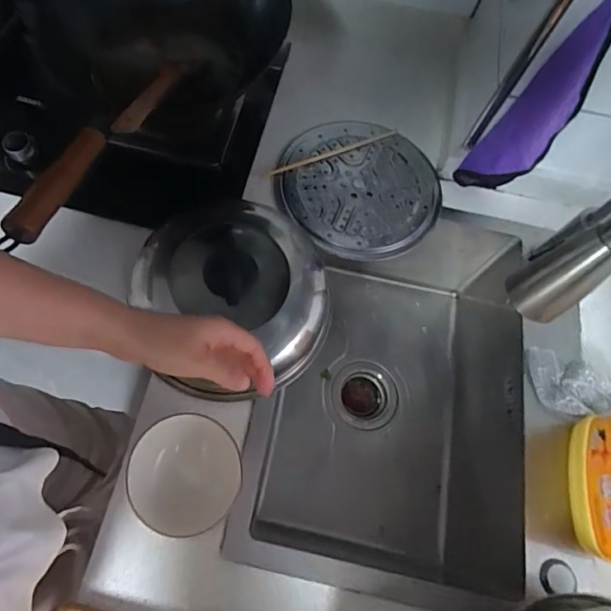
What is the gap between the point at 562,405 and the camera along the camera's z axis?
1.986 feet

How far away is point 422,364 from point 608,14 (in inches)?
21.68

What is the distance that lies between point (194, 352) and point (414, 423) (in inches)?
21.48

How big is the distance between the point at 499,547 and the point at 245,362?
49.2 centimetres

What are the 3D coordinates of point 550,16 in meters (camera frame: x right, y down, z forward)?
(0.256, -0.305, 0.497)

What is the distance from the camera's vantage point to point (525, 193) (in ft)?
2.40

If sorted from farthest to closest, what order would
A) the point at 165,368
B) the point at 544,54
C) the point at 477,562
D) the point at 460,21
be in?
1. the point at 460,21
2. the point at 477,562
3. the point at 544,54
4. the point at 165,368

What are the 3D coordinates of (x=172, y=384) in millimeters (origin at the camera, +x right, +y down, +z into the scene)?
(-162, 94, 571)

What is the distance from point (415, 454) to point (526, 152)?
0.48 metres

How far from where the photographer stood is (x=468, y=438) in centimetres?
79.6

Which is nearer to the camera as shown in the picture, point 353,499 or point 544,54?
point 544,54

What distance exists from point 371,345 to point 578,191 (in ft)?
1.31

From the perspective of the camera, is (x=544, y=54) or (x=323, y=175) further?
(x=323, y=175)

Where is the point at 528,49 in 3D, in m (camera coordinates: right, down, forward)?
(0.253, -0.293, 0.542)

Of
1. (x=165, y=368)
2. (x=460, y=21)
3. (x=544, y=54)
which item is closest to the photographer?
(x=165, y=368)

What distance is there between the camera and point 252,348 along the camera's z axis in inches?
16.38

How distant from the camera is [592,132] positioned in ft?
2.14

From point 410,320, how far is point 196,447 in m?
0.48

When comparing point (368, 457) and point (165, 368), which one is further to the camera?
point (368, 457)

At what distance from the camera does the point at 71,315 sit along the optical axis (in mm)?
343

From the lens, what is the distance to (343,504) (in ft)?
2.52

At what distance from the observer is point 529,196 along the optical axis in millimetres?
733

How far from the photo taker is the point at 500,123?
613 millimetres
